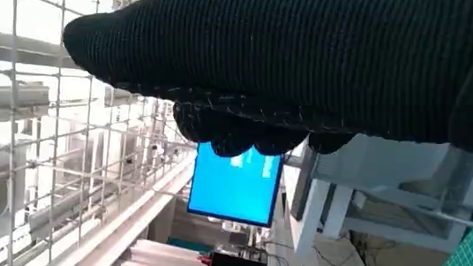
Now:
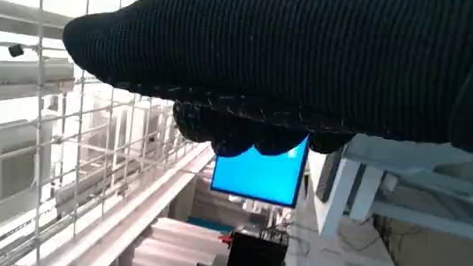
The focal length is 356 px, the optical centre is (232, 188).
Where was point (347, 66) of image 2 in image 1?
on the gripper
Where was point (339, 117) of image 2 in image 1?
on the gripper
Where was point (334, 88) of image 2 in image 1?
on the gripper
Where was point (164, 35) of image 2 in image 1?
on the gripper
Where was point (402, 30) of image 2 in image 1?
on the gripper
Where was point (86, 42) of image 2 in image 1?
on the gripper
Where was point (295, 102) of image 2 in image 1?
on the gripper
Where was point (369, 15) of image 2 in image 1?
on the gripper
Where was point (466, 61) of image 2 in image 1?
on the gripper
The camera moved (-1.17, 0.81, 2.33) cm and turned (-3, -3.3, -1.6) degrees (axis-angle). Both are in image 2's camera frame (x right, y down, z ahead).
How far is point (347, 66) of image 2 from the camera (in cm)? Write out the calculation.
Same point in image 1: it moves with the camera, so can't triangulate
Estimated depth: about 5.8 cm
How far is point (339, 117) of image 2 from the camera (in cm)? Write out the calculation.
Same point in image 1: it moves with the camera, so can't triangulate
Estimated depth: about 6.3 cm
